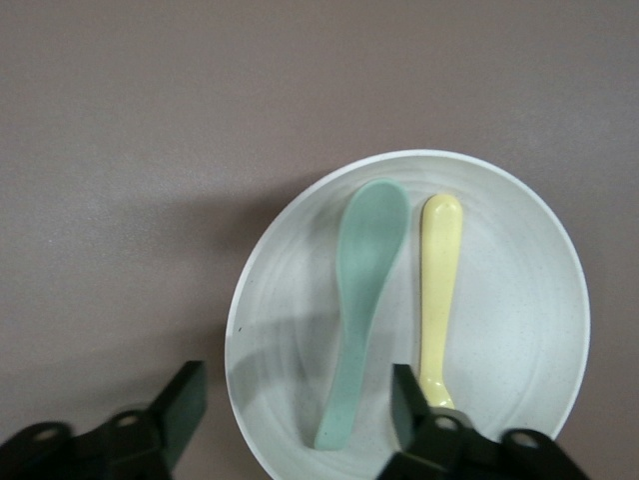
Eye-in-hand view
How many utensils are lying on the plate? There are two utensils on the plate.
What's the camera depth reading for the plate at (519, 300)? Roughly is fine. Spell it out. twenty-three centimetres
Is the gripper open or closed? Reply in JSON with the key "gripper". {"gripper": "open"}
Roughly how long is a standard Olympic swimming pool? 50 metres
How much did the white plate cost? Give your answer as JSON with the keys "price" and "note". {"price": null, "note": "The photo can't show what the plate cost, so I can't tell."}
